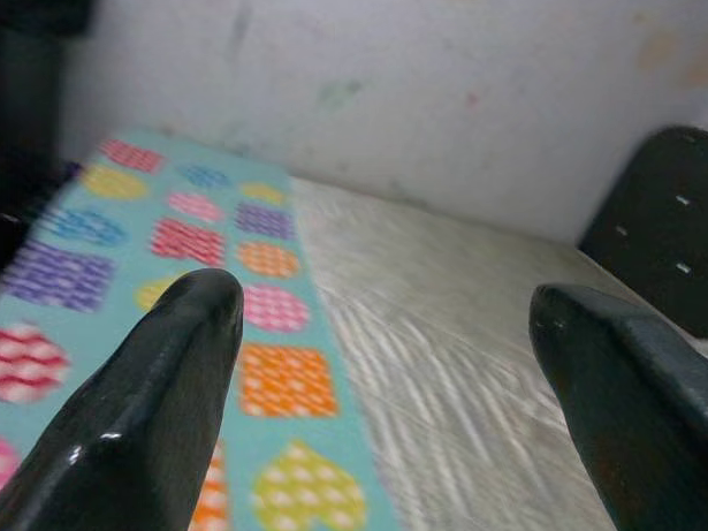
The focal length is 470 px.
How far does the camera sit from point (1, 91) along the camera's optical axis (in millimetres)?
849

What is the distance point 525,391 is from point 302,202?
27.96 inches

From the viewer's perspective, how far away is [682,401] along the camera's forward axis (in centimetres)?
6.0

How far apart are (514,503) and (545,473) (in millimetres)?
97

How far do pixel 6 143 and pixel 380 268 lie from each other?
787 mm

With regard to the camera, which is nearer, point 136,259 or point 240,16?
point 136,259

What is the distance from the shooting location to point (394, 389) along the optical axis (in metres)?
0.700

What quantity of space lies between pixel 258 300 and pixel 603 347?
0.729 meters

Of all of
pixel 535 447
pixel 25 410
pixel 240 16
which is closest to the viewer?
pixel 25 410

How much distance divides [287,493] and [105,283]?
402 mm

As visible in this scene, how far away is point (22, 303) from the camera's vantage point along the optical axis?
22.87 inches

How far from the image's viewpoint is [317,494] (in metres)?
0.499

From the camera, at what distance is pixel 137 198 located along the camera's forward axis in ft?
2.958

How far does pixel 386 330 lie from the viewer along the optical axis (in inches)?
32.86

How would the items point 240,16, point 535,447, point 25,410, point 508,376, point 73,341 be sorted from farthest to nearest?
point 240,16 > point 508,376 > point 535,447 > point 73,341 > point 25,410

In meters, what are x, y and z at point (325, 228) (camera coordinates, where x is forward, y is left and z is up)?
(1.127, 0.070, 0.088)

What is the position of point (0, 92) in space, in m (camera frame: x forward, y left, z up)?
(0.849, 0.641, 0.313)

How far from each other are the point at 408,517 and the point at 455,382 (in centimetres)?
28.8

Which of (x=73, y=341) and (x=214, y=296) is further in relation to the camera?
(x=73, y=341)

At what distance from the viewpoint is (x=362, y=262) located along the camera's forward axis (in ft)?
3.415

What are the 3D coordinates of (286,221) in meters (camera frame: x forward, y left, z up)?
(1.076, 0.156, 0.100)

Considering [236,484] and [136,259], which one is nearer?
[236,484]

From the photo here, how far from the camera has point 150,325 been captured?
0.241ft
